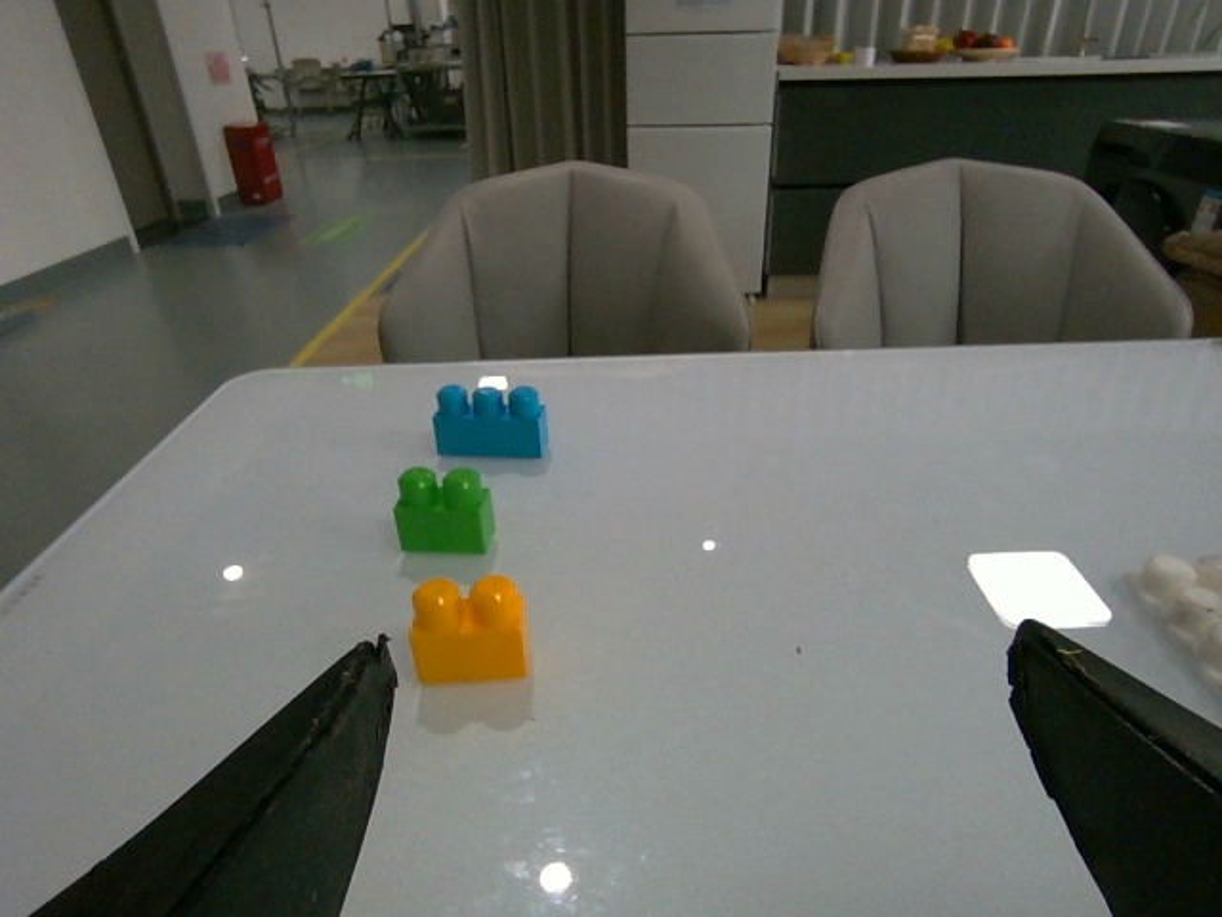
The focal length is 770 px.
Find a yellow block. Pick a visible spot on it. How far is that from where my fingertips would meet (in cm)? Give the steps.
Where the fingertips would meet: at (677, 630), depth: about 10.2 cm
Yellow block: at (468, 637), depth: about 42.3 cm
Forward = object depth - fingertip depth = 42.3 - 10.2 = 32.1 cm
Right of the fingertips: about -8.8 cm
Down from the fingertips: about 7.2 cm
Straight-line distance = sqrt(forward^2 + right^2 + down^2) = sqrt(32.1^2 + (-8.8)^2 + 7.2^2) = 34.1 cm
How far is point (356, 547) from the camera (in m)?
0.567
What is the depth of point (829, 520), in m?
0.580
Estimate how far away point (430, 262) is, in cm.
100.3
